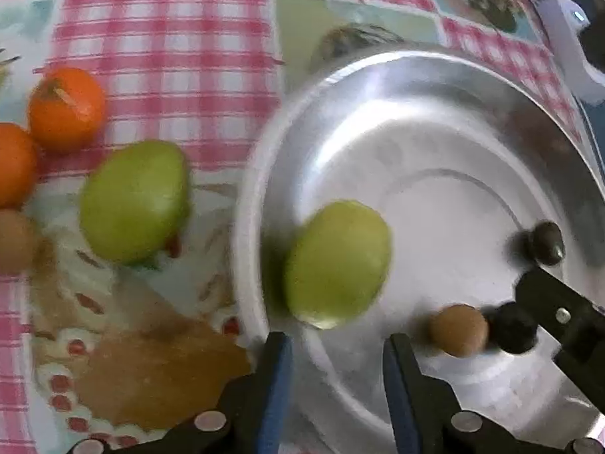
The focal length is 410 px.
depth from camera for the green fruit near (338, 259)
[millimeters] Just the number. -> 145
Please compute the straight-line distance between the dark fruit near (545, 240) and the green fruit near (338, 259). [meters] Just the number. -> 0.136
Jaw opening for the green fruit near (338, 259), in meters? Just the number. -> 0.036
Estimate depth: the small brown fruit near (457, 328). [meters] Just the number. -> 0.173
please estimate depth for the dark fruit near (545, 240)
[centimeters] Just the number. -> 21.1
